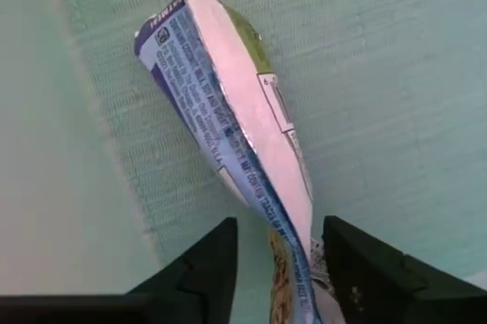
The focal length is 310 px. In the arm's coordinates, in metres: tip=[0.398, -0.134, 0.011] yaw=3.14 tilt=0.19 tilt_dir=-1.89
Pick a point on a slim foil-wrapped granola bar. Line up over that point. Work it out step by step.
Slim foil-wrapped granola bar: at (228, 122)
Spot straight below the gripper: (278, 225)
Gap right in the picture: about -0.017 m
Gap up in the picture: about 0.037 m
Picture right, in the arm's axes = (cos(yaw), sin(yaw)) = (cos(3.14), sin(3.14)) = (-1.000, 0.002)
Picture up, in the arm's axes = (-sin(yaw), cos(yaw)) = (-0.002, -1.000)
Move = gap right * picture right + gap up * picture up = -0.017 * (-1.000, 0.002) + 0.037 * (-0.002, -1.000) = (0.017, -0.037) m
New position = tip + move = (0.398, -0.134) + (0.017, -0.037) = (0.415, -0.171) m
Distance to move = sqrt(0.017^2 + (-0.037)^2) = 0.041 m
Lined up before moving (within 0.02 m)? 0.041 >= 0.02, so no
